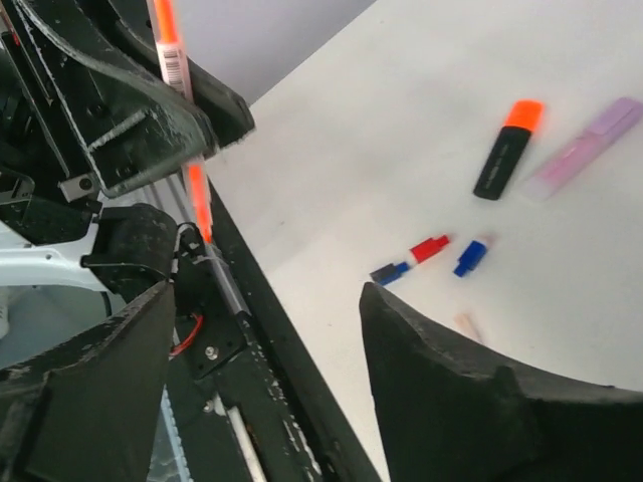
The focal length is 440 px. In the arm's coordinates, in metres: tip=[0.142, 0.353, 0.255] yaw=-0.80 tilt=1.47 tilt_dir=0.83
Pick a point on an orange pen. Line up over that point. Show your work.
Orange pen: pixel (164, 19)
Spot straight below the gripper: (437, 411)
Offset right in the image ≈ -0.005 m
Offset up in the image ≈ 0.078 m
Image right, in the arm's axes = (cos(yaw), sin(yaw)) = (cos(-0.80), sin(-0.80)) = (0.697, -0.717)
Image up, in the arm's axes = (-sin(yaw), cos(yaw)) = (0.717, 0.697)
Move = offset right × image right + offset up × image up = -0.005 × (0.697, -0.717) + 0.078 × (0.717, 0.697) = (0.052, 0.058) m
Goal = tip + move = (0.142, 0.353) + (0.052, 0.058) = (0.194, 0.411) m
Length of the move = √(0.052² + 0.058²) = 0.078 m
Already lined up (within 0.02 m)? 0.078 ≥ 0.02, so no
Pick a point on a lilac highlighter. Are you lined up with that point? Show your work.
Lilac highlighter: pixel (619, 117)
Spot straight below the gripper: (437, 411)
Offset right in the image ≈ 0.194 m
Offset up in the image ≈ 0.213 m
Image right, in the arm's axes = (cos(yaw), sin(yaw)) = (cos(-0.80), sin(-0.80)) = (0.697, -0.717)
Image up, in the arm's axes = (-sin(yaw), cos(yaw)) = (0.717, 0.697)
Move = offset right × image right + offset up × image up = 0.194 × (0.697, -0.717) + 0.213 × (0.717, 0.697) = (0.288, 0.009) m
Goal = tip + move = (0.142, 0.353) + (0.288, 0.009) = (0.430, 0.362) m
Length of the move = √(0.288² + 0.009²) = 0.288 m
Lined up (within 0.02 m)? 0.288 ≥ 0.02, so no
